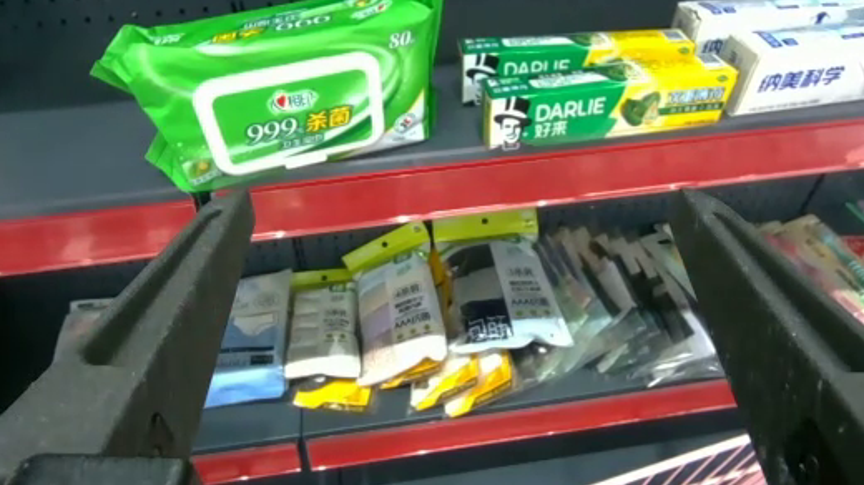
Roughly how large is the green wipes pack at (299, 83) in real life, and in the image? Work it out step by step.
True size: about 18.9 cm
Edge pixels: (146, 111), (432, 59)
Apparent size = sqrt((432 - 146)^2 + (111 - 59)^2) = 291 px
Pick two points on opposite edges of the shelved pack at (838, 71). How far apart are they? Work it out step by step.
True size: about 6.1 cm
Edge pixels: (834, 26), (841, 100)
Apparent size = sqrt((841 - 834)^2 + (100 - 26)^2) = 74 px
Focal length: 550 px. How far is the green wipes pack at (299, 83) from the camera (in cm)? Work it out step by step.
Distance = focal length * true size / apparent size = 550 * 18.9 / 291 = 35.7 cm
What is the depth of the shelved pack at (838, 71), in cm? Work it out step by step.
Distance = focal length * true size / apparent size = 550 * 6.1 / 74 = 45.3 cm
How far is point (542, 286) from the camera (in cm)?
76.5
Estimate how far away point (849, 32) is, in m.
0.423
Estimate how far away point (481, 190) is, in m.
0.430
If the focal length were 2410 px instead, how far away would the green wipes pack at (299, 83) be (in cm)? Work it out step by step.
Distance = focal length * true size / apparent size = 2410 * 18.9 / 291 = 156.5 cm
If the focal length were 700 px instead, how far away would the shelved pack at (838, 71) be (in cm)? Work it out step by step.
Distance = focal length * true size / apparent size = 700 * 6.1 / 74 = 57.7 cm
